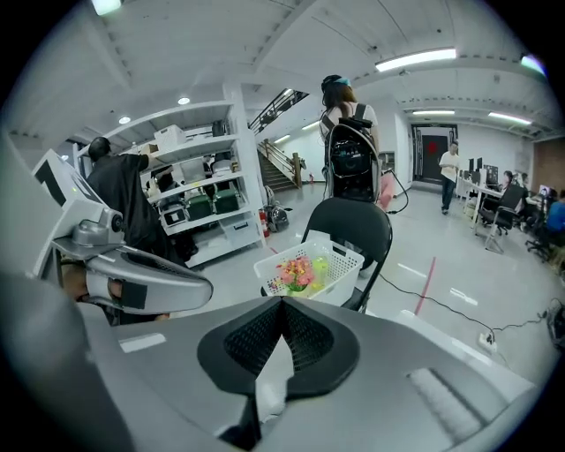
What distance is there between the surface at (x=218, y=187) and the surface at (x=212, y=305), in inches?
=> approx 67.4 inches
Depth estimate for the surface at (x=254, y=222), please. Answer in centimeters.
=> Roughly 163.2 centimeters.
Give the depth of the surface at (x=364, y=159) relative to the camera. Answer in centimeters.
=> Maybe 58.4 centimeters.
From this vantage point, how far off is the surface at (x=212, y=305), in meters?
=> About 1.040 meters from the camera.
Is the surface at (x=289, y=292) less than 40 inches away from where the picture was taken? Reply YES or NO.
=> YES.
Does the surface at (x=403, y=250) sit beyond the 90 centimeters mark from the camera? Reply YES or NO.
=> YES.
